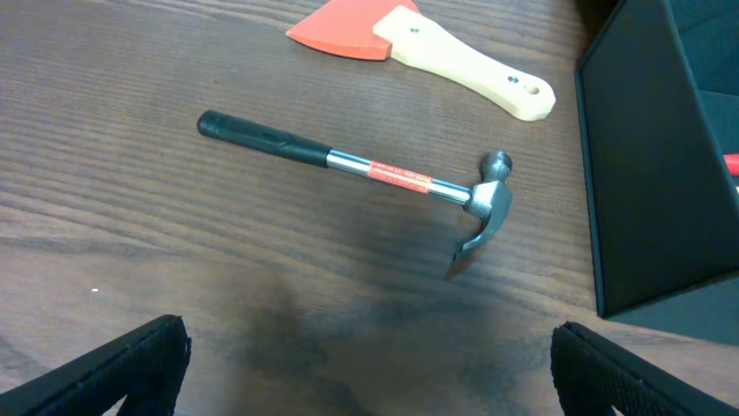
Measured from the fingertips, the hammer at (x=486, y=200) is 0.123 metres away.
